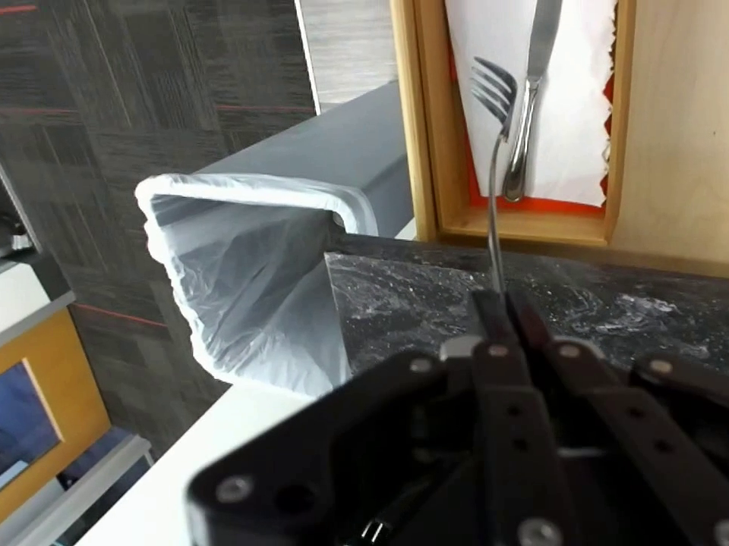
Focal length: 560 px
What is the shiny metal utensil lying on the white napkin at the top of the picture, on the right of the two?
It's a table knife.
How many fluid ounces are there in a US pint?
There are 16 US fluid ounces in a US pint.
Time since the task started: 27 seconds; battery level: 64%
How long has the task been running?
27 seconds
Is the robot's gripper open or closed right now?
Closed, or nearly so
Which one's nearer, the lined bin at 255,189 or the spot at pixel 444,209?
spot at pixel 444,209
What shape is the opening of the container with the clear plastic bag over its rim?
Roughly rectangular
